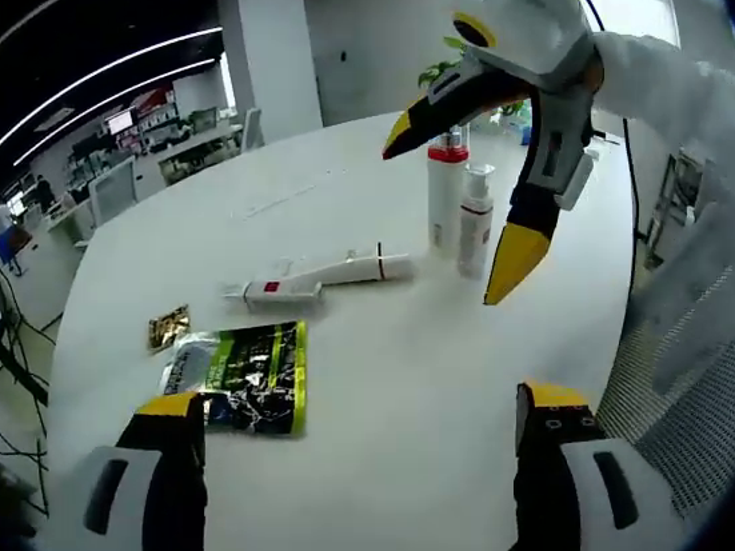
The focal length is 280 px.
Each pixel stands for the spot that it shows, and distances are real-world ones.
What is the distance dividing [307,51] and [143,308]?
313.8 centimetres

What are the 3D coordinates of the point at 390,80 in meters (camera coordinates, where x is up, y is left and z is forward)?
(2.108, -0.264, 2.547)

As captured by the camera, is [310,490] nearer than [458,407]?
Yes

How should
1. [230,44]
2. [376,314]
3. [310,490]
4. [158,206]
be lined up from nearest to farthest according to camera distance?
1. [310,490]
2. [376,314]
3. [158,206]
4. [230,44]

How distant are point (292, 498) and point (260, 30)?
3.24 m

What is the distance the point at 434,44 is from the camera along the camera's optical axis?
198.1 cm

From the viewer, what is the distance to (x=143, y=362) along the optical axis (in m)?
0.24

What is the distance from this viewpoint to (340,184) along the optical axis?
0.55m

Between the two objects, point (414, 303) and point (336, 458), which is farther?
point (414, 303)

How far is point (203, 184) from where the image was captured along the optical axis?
0.72 meters

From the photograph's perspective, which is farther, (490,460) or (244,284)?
(244,284)

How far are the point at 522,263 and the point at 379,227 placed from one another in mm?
289

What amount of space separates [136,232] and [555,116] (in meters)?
0.81

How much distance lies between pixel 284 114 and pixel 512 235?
3060 millimetres

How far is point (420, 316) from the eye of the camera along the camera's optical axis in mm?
272

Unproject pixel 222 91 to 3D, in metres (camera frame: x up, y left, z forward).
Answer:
(3.823, 3.037, 4.422)

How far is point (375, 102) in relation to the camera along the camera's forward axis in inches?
111.90

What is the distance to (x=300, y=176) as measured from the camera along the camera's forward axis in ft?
2.03

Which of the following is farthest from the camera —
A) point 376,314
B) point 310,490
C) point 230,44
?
point 230,44

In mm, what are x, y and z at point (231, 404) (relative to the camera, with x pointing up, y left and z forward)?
(-113, 115, 204)

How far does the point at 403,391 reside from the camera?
213 mm

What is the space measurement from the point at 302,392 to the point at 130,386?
213mm

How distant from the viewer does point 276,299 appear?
27.7 centimetres
